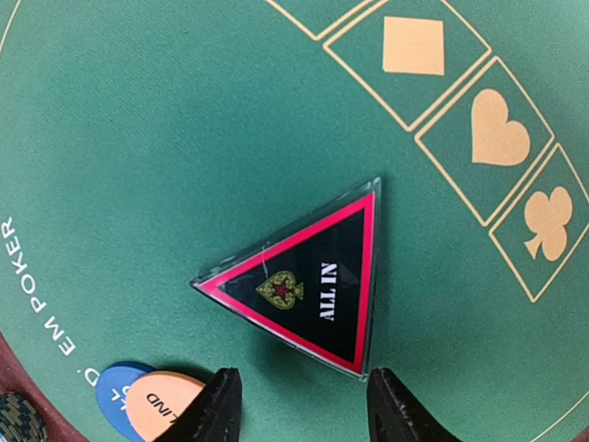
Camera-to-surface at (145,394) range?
101 mm
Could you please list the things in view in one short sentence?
A triangular all-in marker, a blue disc and an orange disc rest on a green poker mat with printed card suits, with black gripper fingers at the bottom edge.
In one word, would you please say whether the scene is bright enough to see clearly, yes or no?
Yes
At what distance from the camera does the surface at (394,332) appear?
106 mm
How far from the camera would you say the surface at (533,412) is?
110 mm
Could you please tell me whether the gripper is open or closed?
It is open.
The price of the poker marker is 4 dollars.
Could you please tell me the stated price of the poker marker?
4 dollars
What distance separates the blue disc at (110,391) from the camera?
106 mm
